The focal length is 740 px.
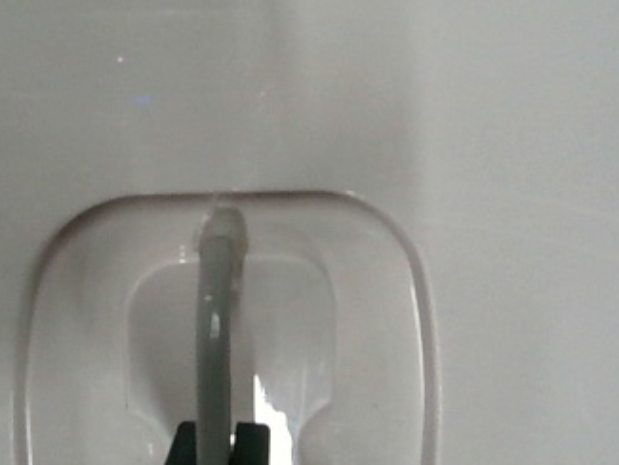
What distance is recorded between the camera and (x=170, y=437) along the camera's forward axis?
0.560ft

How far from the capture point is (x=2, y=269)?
0.535 feet

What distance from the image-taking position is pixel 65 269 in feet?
0.54

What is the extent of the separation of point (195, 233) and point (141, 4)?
52mm

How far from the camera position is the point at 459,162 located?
0.18m

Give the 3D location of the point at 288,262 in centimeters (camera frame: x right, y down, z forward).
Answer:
(-0.5, 0.7, 17.8)

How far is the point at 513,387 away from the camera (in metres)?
0.20

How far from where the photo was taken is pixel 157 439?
170 mm

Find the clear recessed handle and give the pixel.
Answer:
[216, 323]

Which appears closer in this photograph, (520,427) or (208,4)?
(208,4)

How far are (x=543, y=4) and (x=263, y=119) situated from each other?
7.4 cm

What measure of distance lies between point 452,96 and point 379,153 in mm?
23

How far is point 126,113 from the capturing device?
0.16 metres

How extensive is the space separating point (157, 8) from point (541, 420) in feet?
0.47

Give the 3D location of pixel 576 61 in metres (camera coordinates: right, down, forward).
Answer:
(0.066, -0.042, 0.186)

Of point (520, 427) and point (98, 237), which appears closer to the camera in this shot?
point (98, 237)

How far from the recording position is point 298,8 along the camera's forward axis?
0.17 m
